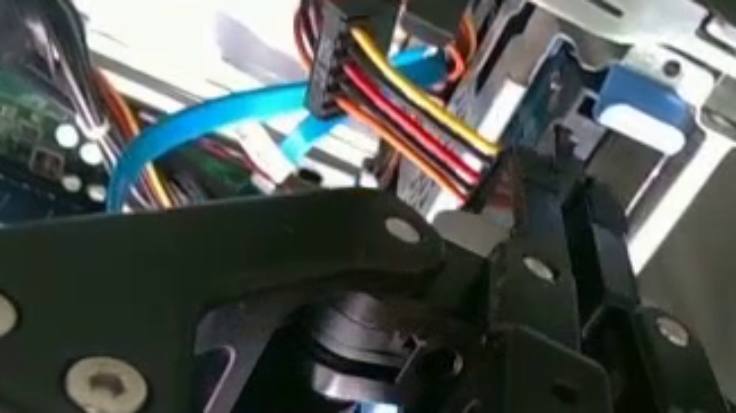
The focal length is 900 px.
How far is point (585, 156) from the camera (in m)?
0.174
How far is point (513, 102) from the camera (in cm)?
17.3
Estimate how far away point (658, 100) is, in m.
0.160
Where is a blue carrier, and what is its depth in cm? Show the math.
Location: (621, 109)
Endpoints: (599, 87), (688, 131)
Size in the image = √((688 - 599)² + (131 - 87)²) = 99 px
Actual size ≈ 1.8 cm
Depth = focal length · actual size / size in the image = 900 · 1.8 / 99 = 16.4 cm
